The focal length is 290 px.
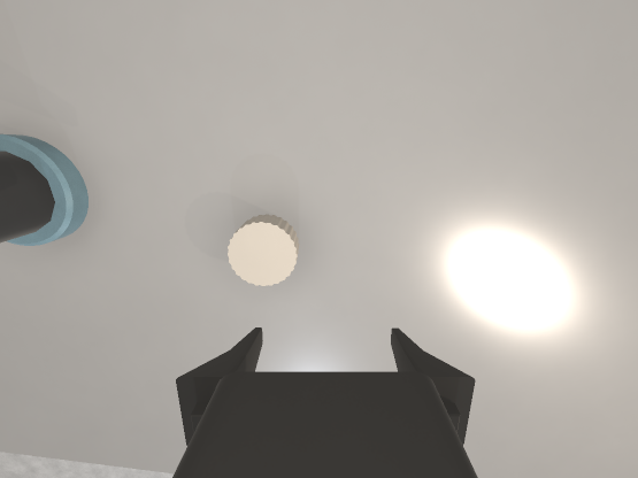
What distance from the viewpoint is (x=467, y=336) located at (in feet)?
1.02

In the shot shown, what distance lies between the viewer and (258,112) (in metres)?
0.24

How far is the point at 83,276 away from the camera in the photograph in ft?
0.94

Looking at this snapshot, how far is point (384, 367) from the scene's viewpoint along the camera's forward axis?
321 mm

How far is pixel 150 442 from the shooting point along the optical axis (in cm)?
35.2

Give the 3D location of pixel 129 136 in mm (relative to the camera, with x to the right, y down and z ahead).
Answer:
(-156, -85, 249)

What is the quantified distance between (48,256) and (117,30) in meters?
0.21

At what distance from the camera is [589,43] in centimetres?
22.6

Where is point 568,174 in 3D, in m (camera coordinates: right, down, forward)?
(0.231, -0.060, 0.257)

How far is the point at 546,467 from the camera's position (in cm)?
37.2

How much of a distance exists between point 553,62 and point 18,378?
23.40 inches

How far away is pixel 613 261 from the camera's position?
0.930 ft

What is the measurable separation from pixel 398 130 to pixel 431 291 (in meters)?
0.16

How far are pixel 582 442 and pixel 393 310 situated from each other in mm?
329
